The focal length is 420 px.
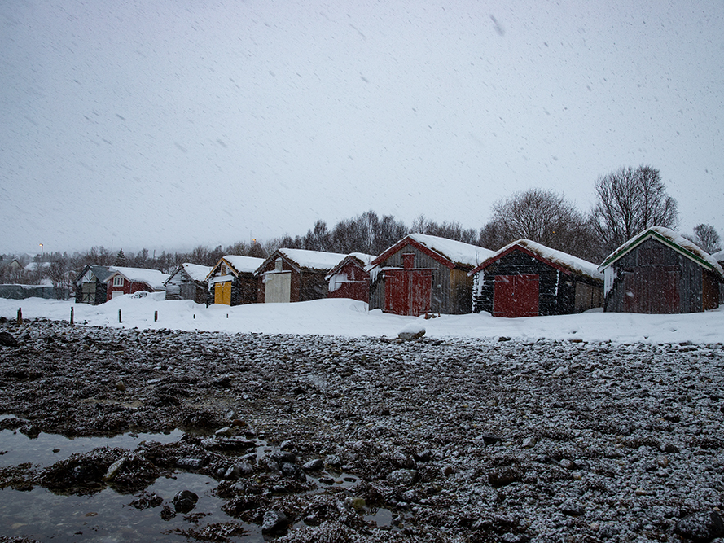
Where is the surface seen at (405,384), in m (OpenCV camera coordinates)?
(0.67, 1.71, 6.26)

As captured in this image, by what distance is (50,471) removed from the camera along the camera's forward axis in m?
3.27

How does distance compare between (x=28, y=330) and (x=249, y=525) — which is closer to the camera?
(x=249, y=525)

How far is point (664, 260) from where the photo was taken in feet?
57.5

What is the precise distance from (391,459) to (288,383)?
3.30 meters

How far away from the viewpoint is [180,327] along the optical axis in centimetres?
1786

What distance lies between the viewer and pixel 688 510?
2.62m

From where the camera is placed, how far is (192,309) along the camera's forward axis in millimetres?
28408

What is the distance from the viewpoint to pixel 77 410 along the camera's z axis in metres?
5.03

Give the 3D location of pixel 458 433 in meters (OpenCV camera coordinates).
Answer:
(0.97, 1.64, 4.18)

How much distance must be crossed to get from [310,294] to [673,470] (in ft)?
92.2

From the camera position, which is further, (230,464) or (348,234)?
(348,234)

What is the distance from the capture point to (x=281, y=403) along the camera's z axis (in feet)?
18.0

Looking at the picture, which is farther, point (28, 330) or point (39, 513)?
point (28, 330)

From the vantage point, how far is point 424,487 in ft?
10.3

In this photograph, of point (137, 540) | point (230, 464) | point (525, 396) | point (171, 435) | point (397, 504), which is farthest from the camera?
point (525, 396)

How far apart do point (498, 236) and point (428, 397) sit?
4336 centimetres

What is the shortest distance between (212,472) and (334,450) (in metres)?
1.07

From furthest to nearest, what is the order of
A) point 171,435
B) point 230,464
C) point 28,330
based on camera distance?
point 28,330
point 171,435
point 230,464

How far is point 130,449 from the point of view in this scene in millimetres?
3864

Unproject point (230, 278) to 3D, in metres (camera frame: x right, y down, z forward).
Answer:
(-11.39, 0.65, 36.49)

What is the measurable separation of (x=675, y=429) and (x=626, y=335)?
26.9 ft

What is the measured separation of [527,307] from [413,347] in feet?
37.5
